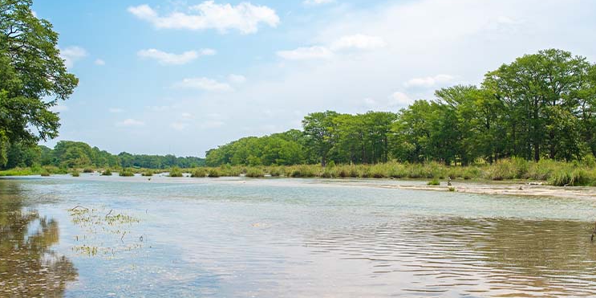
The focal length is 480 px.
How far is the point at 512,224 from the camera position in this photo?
45.0 feet

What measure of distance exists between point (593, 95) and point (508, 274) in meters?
63.7

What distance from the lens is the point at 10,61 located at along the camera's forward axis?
3599 cm

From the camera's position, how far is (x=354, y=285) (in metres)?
6.76

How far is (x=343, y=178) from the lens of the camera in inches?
2279

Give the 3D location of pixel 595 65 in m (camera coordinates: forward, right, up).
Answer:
(65.24, 39.43, 11.01)

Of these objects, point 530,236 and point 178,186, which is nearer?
point 530,236

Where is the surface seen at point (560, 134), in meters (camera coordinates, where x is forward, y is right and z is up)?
(61.66, 33.06, 1.78)

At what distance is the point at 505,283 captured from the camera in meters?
6.84

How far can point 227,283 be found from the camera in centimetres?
674

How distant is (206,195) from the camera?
26730 millimetres

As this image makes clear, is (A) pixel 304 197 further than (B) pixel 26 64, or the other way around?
(B) pixel 26 64

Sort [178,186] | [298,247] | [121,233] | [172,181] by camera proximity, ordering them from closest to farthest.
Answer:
[298,247] < [121,233] < [178,186] < [172,181]

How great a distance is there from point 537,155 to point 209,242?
64088mm

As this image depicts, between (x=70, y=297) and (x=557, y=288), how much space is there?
21.0ft

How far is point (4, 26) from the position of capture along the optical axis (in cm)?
3987

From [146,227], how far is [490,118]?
220ft

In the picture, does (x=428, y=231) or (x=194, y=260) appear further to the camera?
(x=428, y=231)

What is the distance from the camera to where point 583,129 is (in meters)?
61.5

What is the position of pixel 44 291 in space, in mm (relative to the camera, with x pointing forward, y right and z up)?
(6145, -3298, -1847)

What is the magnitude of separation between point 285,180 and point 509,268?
48.1 metres

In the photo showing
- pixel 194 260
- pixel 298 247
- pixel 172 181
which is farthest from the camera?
pixel 172 181

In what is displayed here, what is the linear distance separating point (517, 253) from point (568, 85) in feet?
211
